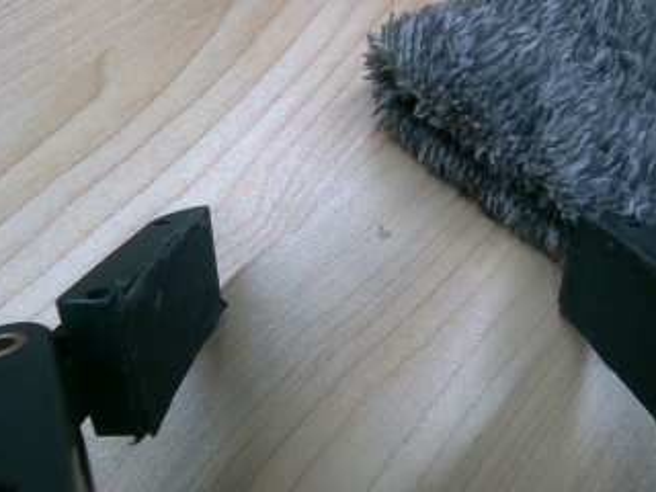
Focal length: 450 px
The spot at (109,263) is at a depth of 7.6 cm.
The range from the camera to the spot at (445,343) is 10.0 cm.
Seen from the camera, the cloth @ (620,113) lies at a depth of 9.4 cm.
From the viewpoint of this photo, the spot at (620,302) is 7.1 cm away.
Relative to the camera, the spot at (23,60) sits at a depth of 14.0 cm.
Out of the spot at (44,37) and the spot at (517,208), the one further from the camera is the spot at (44,37).
